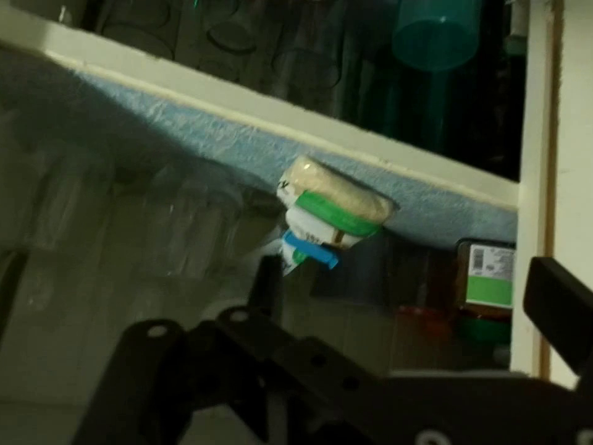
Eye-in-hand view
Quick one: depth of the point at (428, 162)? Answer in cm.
About 35.7 cm
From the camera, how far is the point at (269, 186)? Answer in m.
About 0.462 m
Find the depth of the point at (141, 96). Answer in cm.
About 31.0 cm
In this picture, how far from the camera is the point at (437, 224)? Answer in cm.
About 49.2 cm
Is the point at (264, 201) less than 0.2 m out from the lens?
No
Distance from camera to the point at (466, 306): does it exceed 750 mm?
No
